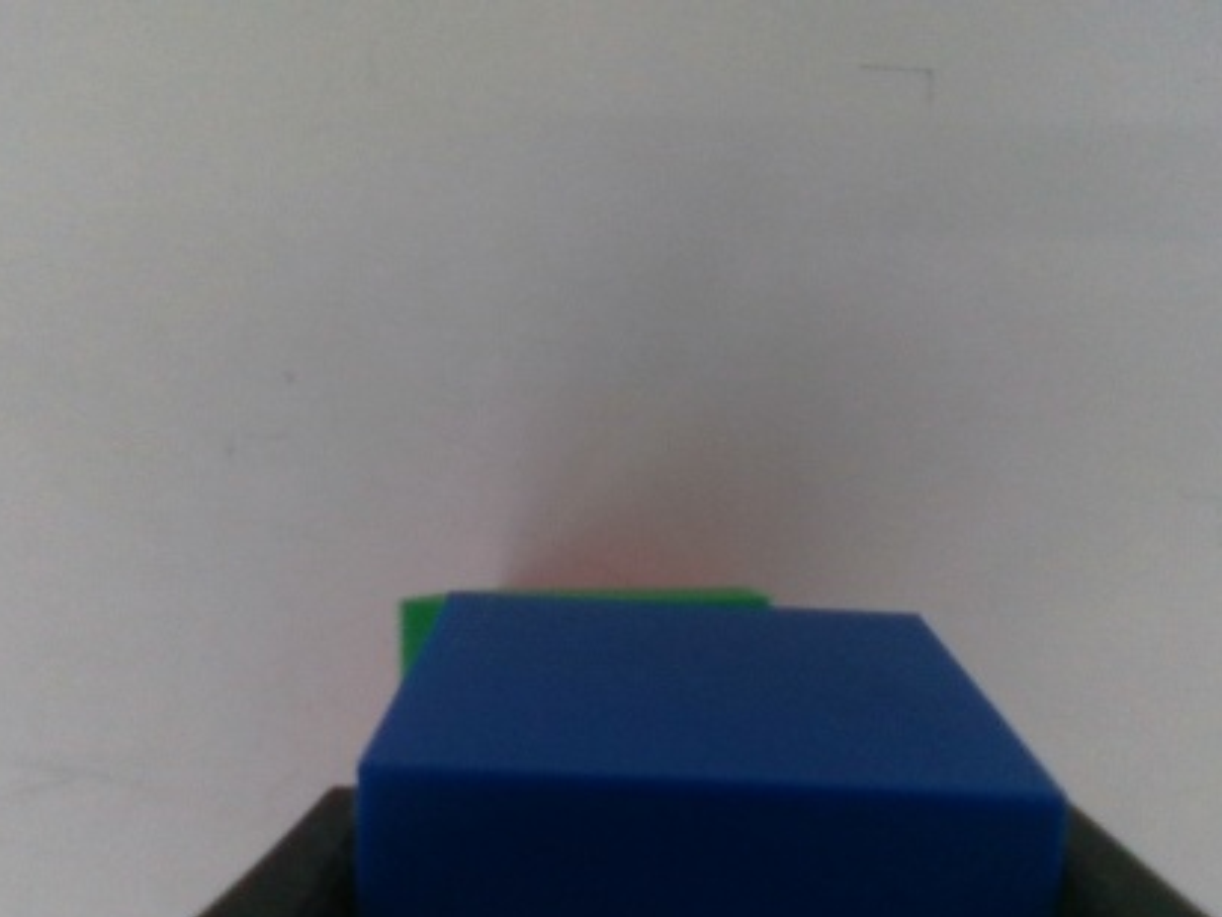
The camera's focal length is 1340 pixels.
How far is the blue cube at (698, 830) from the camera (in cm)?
10.9
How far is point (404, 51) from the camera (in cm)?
26.6
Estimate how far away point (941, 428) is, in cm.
27.5
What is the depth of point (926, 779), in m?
0.115
